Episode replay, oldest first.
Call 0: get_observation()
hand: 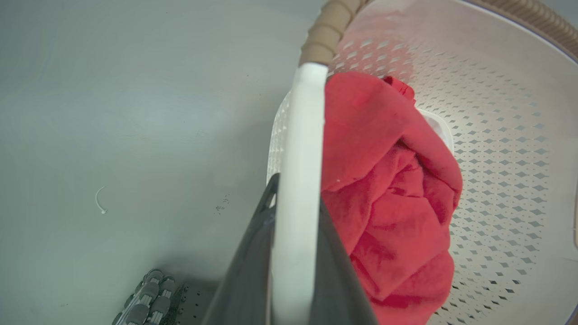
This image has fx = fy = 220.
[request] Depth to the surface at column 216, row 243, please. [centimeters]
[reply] 40.2 centimetres
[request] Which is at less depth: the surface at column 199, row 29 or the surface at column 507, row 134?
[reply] the surface at column 507, row 134
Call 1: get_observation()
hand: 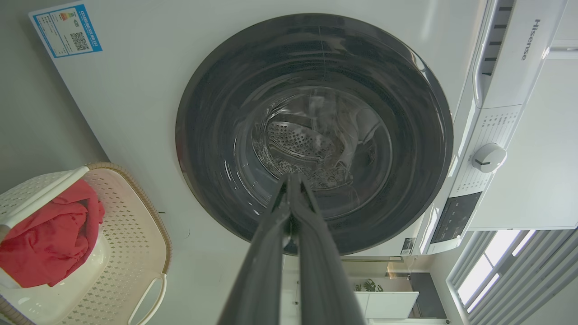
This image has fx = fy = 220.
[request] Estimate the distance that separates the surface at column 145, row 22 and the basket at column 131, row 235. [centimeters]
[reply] 41.6 centimetres
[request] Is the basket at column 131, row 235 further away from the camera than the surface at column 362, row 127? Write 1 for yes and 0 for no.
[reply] 1
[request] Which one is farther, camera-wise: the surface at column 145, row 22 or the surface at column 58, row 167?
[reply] the surface at column 58, row 167
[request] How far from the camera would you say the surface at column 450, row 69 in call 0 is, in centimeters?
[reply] 17.1 centimetres
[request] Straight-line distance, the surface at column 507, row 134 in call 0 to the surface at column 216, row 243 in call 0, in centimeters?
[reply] 43.8 centimetres
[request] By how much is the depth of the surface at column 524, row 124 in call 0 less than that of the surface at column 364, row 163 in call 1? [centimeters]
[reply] 23.2 centimetres
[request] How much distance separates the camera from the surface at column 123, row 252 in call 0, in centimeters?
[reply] 35.6 centimetres
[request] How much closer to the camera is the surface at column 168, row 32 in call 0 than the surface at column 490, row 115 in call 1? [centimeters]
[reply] 5.2 centimetres
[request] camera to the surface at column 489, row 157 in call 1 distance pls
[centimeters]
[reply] 40.9 centimetres
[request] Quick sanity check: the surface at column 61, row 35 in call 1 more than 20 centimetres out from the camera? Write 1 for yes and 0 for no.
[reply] 1
